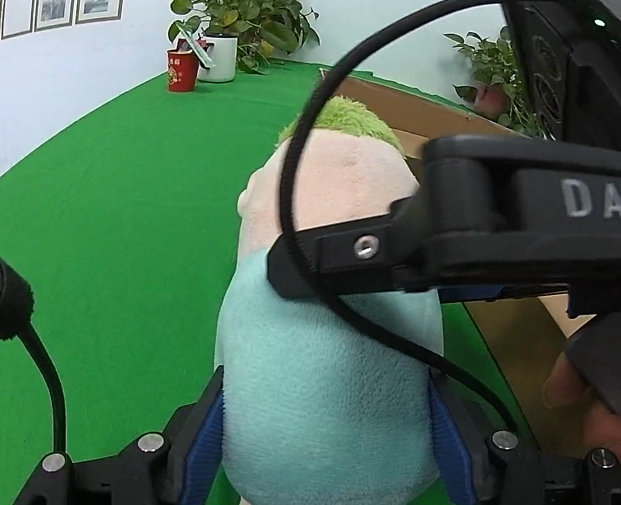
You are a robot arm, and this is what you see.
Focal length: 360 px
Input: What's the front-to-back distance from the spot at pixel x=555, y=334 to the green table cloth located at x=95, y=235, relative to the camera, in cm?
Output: 8
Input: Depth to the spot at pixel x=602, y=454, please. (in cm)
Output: 6
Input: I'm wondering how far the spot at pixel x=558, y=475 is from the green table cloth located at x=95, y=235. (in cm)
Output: 33
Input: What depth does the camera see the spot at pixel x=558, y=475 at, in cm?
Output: 6
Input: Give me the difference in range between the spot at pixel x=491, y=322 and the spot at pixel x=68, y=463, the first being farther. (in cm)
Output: 19
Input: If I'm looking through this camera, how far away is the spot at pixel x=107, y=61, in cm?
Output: 115
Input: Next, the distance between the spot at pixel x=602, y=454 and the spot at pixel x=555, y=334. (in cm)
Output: 16
